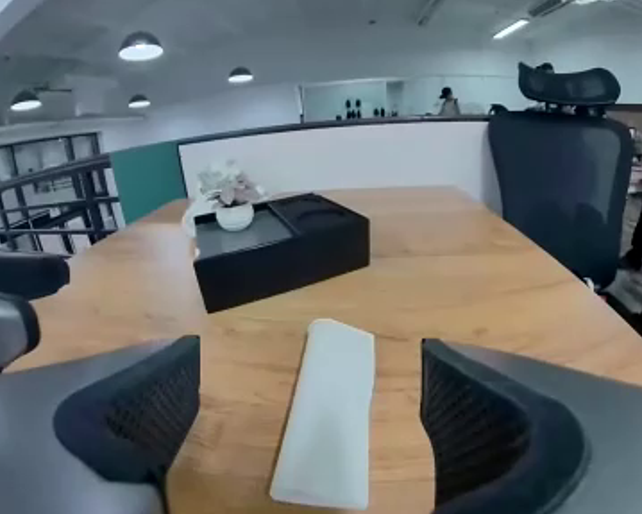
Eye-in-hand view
1. So how far away from us is the case at column 326, row 439 in this picture?
A. 0.31 m
B. 0.18 m
B
2. Please verify whether the lens is less than 7 m from pixel column 278, row 43.
A. Yes
B. No
A
3. For this image, determine the depth of pixel column 99, row 6.
A. 3.53 m
B. 2.11 m
B
4. What is the distance between the camera and pixel column 215, row 88?
A. 21.87 m
B. 10.25 m
C. 46.66 m
D. 4.80 m
D
5. What's the as-the-crow-flies distance from the case at column 326, row 439 to pixel column 215, row 88?
A. 3.28 m
B. 12.18 m
C. 6.32 m
C
6. What is the distance between the camera and pixel column 322, row 11?
A. 2.19 m
B. 3.75 m
B
7. Pixel column 99, row 6 to pixel column 322, row 11, how far?
A. 3.80 m
B. 13.00 m
C. 7.03 m
A
8. What is the direct line distance between pixel column 503, row 257 and pixel column 278, row 43?
A. 11.06 m
B. 5.88 m
B
